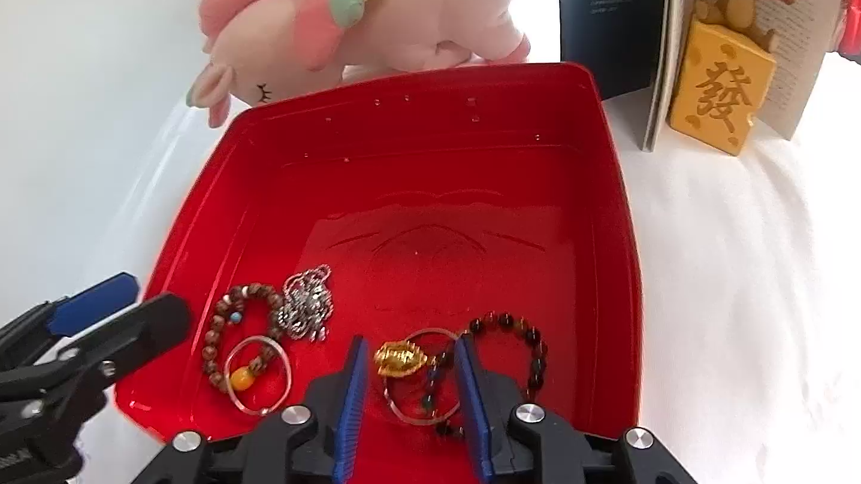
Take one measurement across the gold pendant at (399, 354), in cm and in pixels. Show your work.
Real size ≈ 2.0 cm
Edge pixels: (398, 340), (403, 378)
Size in pixels = √((403 - 398)² + (378 - 340)²) = 38 px
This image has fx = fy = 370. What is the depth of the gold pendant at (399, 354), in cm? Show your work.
Distance from the camera = focal length × real size / size in pixels = 370 × 2.0 / 38 = 19.5 cm
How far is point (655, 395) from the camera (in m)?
0.139
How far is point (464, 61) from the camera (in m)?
0.312
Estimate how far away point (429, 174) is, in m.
0.249
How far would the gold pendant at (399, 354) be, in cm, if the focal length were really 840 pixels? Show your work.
Distance from the camera = focal length × real size / size in pixels = 840 × 2.0 / 38 = 44.2 cm
